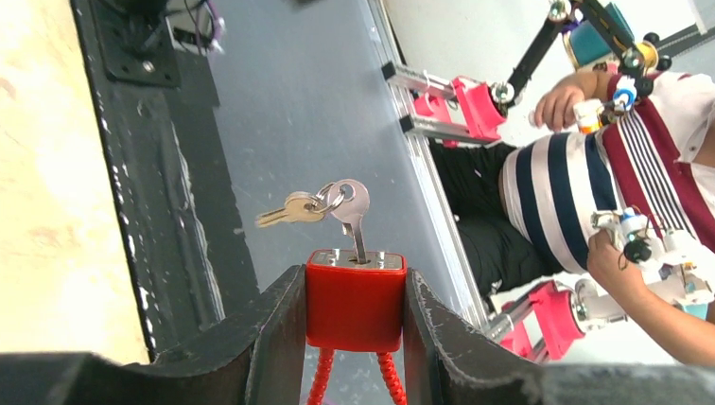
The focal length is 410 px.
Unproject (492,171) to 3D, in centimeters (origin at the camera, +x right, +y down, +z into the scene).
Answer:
(37.8, -8.6, 112.1)

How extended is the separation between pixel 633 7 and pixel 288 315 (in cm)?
245.0

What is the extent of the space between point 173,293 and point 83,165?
0.431 ft

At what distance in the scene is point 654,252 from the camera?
76.1cm

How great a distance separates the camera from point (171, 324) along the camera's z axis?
35.1 centimetres

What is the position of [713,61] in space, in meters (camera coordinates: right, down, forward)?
(1.581, -0.624, 1.717)

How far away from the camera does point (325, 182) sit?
1.826 feet

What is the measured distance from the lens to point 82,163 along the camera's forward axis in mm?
350

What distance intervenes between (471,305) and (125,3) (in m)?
0.667

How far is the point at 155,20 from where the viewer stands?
43.4 cm

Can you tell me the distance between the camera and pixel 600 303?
84.7cm

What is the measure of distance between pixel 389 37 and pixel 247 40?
0.394m

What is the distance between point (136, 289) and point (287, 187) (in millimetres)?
205

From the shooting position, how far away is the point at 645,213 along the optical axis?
0.824 meters

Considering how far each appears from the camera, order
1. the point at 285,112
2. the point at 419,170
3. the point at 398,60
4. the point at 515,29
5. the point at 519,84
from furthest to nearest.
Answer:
the point at 515,29, the point at 519,84, the point at 398,60, the point at 419,170, the point at 285,112

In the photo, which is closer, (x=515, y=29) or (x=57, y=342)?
(x=57, y=342)

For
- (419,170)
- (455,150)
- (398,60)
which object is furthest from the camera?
(455,150)

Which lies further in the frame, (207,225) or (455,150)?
(455,150)

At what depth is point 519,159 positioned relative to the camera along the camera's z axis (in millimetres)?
1091

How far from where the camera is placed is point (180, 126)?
16.68 inches

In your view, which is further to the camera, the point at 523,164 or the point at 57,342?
the point at 523,164

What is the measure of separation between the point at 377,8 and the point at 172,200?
0.658 metres

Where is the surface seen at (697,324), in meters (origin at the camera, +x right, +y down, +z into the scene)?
(0.605, 0.216, 0.680)
